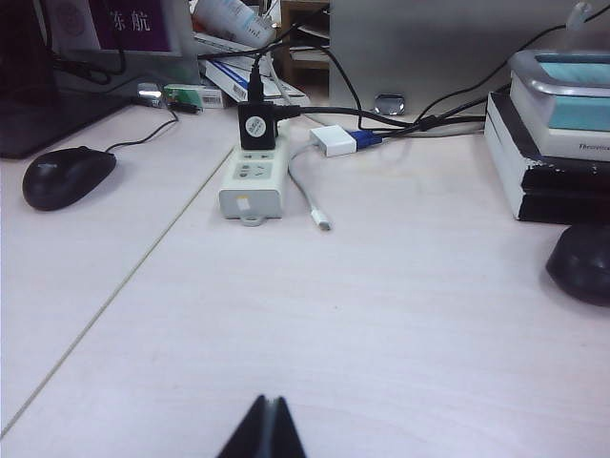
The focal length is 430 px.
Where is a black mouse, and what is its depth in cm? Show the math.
Pixel: (60, 176)
Endpoints: (24, 195), (108, 153)
Size in pixels = √((108 − 24)² + (195 − 153)²) = 94 px
True size ≈ 5.5 cm
Distance from the camera = focal length × true size / size in pixels = 430 × 5.5 / 94 = 25.2 cm
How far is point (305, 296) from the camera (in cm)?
20.1
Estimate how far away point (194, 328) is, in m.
0.186
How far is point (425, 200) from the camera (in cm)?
26.5
